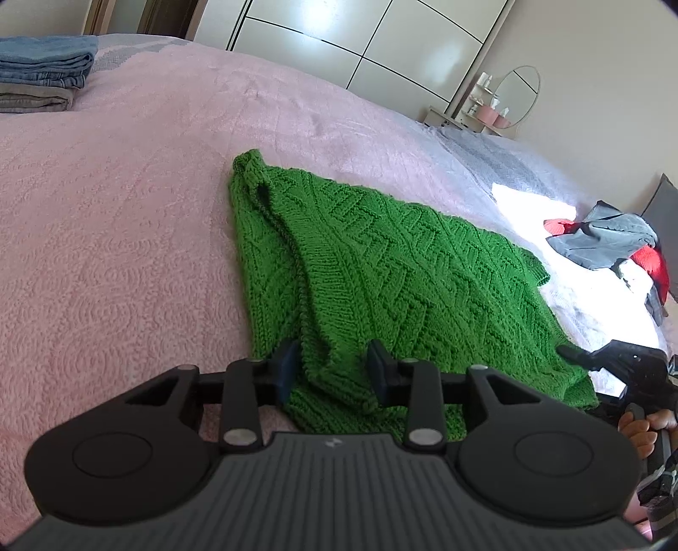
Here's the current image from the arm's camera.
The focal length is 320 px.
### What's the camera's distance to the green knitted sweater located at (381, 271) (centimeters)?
22.4 cm.

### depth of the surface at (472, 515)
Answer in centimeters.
3.6 cm.

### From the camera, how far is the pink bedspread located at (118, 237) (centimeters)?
15.7 cm.

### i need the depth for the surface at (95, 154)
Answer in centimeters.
21.2 cm.

